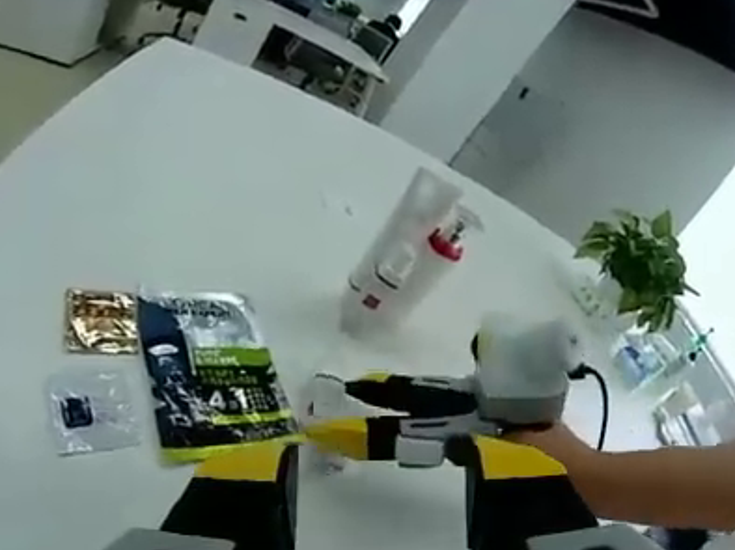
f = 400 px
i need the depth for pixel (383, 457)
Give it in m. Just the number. 0.26
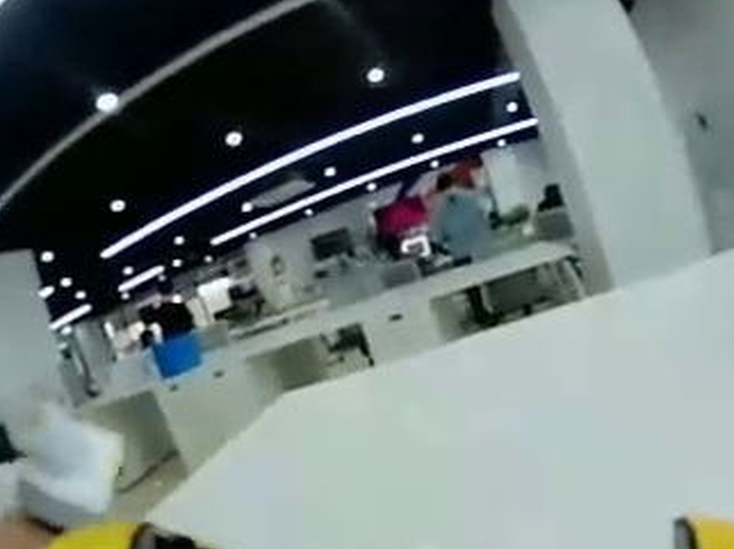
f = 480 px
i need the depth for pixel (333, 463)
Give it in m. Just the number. 0.67
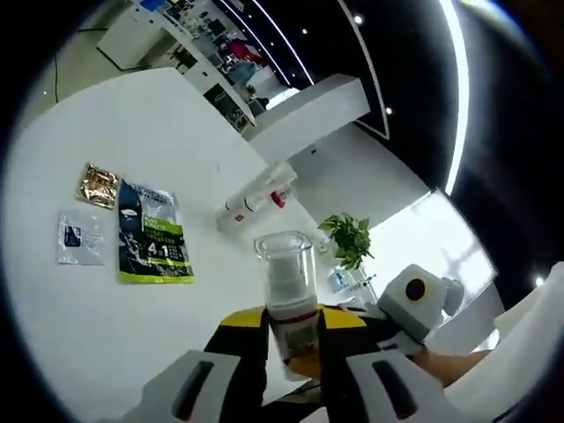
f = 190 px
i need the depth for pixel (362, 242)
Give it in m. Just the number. 1.10
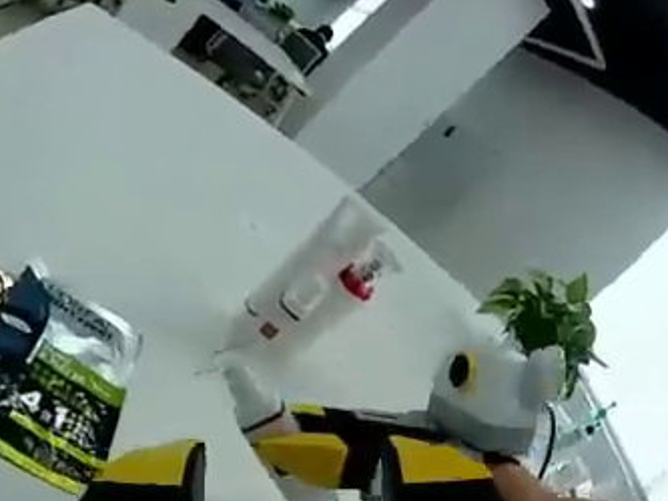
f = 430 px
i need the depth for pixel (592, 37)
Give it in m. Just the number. 2.46
